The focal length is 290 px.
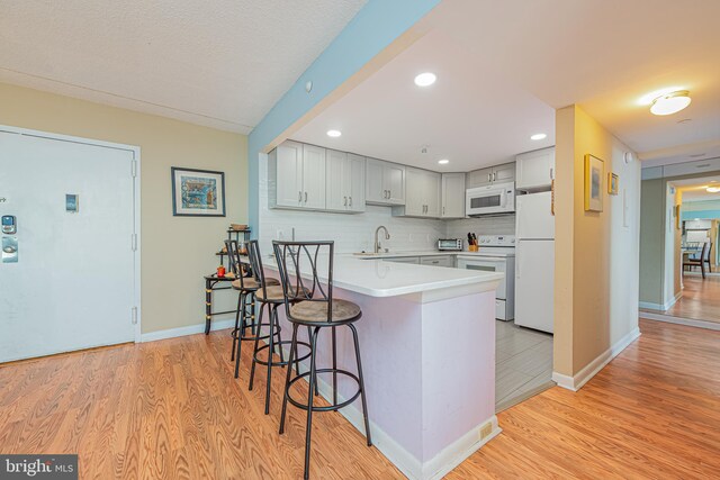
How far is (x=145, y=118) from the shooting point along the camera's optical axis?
9.95 ft

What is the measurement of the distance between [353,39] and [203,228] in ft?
8.66

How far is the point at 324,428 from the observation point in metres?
1.66

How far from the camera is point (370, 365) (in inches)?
62.9

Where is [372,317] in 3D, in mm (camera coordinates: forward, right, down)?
(1582, 70, 419)

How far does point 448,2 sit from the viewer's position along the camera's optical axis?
1132mm

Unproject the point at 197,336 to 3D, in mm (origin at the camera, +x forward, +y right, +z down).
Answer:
(3209, -1780, 1060)

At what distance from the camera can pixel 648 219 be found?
4352 millimetres

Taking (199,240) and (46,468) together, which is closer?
(46,468)

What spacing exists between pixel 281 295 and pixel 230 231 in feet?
5.51

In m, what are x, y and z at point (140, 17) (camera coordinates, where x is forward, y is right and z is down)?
(1.71, -1.29, -1.30)

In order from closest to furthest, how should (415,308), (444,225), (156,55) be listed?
(415,308) < (156,55) < (444,225)

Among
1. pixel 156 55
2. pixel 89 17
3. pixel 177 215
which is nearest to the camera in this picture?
pixel 89 17

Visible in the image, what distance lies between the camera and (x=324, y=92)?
1951mm

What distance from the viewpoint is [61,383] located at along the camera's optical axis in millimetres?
2178

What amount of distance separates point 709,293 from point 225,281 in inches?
298

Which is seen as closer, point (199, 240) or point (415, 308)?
point (415, 308)

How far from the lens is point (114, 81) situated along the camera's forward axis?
242 centimetres

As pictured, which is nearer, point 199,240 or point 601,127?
point 601,127

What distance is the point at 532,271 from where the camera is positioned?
137 inches

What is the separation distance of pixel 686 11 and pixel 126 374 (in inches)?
158

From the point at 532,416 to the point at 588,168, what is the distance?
6.02ft

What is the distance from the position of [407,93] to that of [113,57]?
7.06 ft
